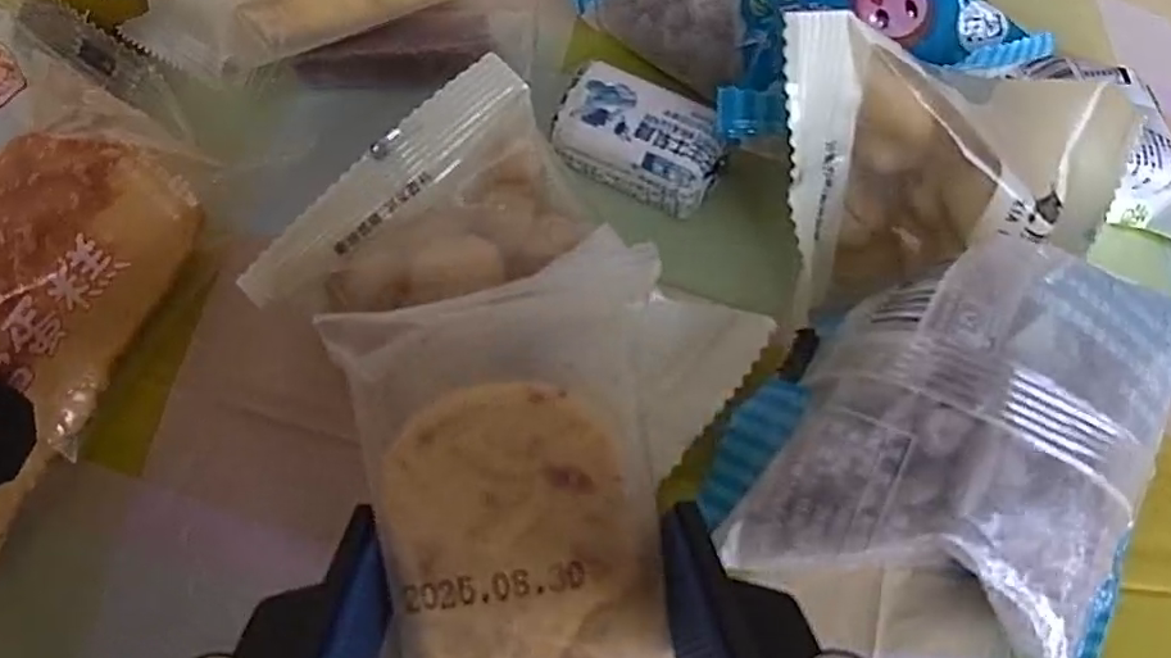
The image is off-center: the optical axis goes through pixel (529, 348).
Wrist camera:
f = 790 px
Give the position of the small blue-and-white candy in the camera frame (x right, y down, z forward), in inches. Answer: [0.9, -1.5, 5.9]
